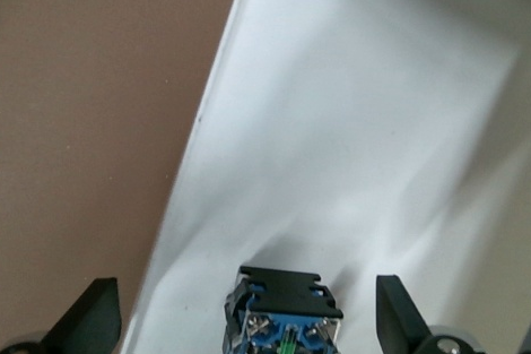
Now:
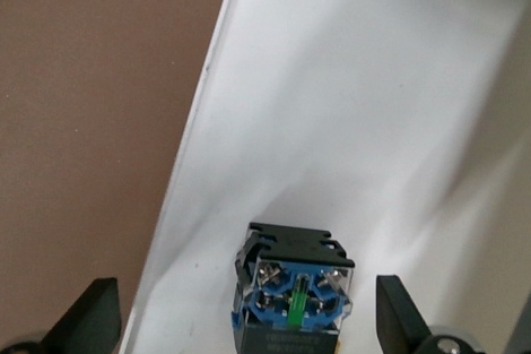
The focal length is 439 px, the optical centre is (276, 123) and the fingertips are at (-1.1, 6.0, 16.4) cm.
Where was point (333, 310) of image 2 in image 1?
out of view
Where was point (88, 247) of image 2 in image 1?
[78, 263]
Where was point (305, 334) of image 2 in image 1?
out of view
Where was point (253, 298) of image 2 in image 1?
[241, 349]
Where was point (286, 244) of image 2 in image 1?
[275, 293]
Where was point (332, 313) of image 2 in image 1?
out of view
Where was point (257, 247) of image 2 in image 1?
[246, 295]
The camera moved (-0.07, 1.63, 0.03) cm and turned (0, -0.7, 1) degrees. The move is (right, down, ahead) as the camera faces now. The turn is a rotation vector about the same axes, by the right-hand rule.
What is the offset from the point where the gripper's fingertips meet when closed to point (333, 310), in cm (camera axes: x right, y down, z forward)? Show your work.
Match in image 1: out of view, so can't triangulate
Depth by eye ~ 14.5 cm
Right of the camera = (x - centre x) * depth / focal length = (333 - 276) * 14.5 / 439 = 1.9 cm
Down from the camera = (y - centre y) * depth / focal length = (310 - 123) * 14.5 / 439 = 6.2 cm
Offset = (right, down, depth) - fingertips = (1.9, 6.2, 14.5) - (-1.1, 6.0, 16.4) = (3.0, 0.2, -1.9) cm
Between the fingers? maybe
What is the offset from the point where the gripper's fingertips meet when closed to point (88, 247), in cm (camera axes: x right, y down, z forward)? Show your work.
Match in image 1: (78, 263)
Lens distortion: small
Corrected for the turn = (78, 263) rotated by (0, 0.7, -1) degrees = (87, 266)
Parallax in y = 266 - 247 = 19 px
Pixels from centre = 266 - 123 = 143 px
Depth = (focal length * move down - pixels from centre * move ahead) / parallax = (439 * 1.63 - 143 * 0.03) / 19 = (715.57 - 4.29) / 19 = 711.28 / 19 = 37.4 cm
Right of the camera = (x - centre x) * depth / focal length = (88 - 276) * 37.4 / 439 = -16.0 cm
Down from the camera = (y - centre y) * depth / focal length = (247 - 123) * 37.4 / 439 = 10.6 cm
Offset = (right, down, depth) - fingertips = (-16.0, 10.6, 37.4) - (-1.1, 6.0, 16.4) = (-14.9, 4.6, 21.0) cm
Between the fingers? no
